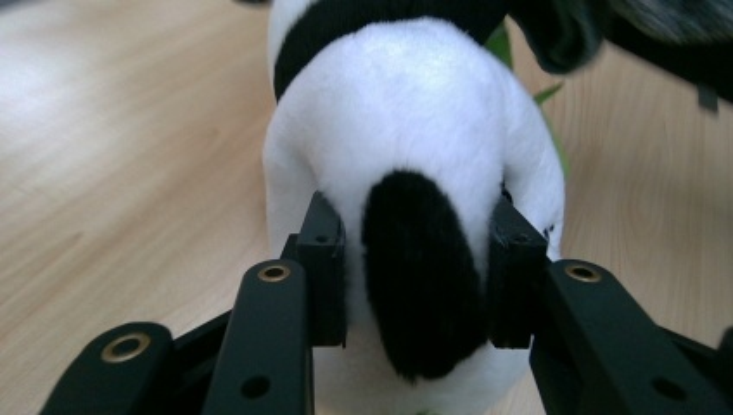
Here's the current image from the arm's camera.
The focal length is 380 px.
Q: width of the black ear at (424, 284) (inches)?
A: Looks like 1.0in.
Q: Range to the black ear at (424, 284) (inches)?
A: Roughly 3.3in.
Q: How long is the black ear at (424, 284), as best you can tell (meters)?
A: Estimated 0.047m.
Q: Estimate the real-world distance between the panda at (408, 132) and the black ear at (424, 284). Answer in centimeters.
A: approx 3.6cm
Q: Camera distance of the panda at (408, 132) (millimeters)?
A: 90mm, roughly.
